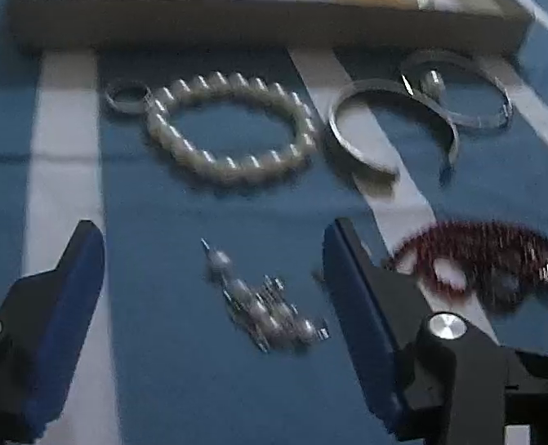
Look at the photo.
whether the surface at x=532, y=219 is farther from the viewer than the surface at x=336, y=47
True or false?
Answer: false
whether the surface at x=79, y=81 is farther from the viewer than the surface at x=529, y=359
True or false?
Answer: true
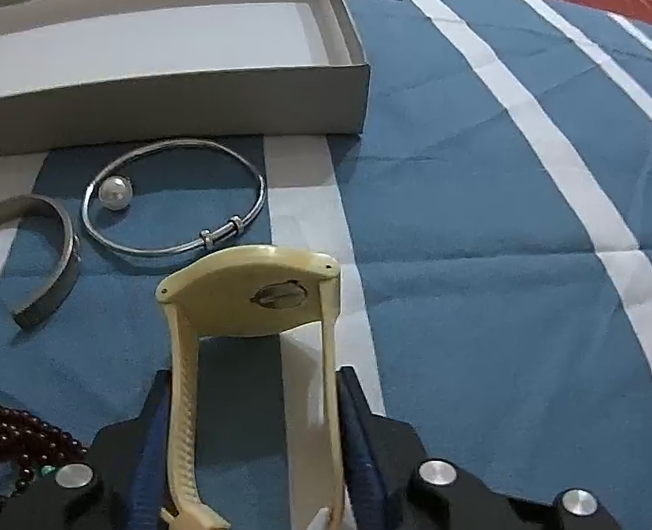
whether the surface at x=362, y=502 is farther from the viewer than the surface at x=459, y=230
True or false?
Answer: false
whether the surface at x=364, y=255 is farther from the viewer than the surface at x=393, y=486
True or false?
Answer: true
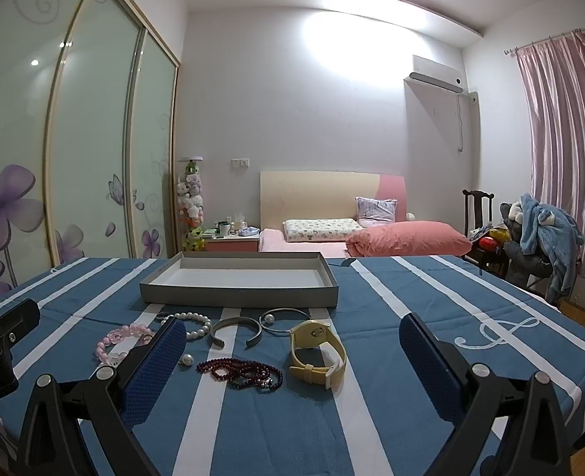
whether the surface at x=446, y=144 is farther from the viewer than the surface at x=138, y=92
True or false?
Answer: true
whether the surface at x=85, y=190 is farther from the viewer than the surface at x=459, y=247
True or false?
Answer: false
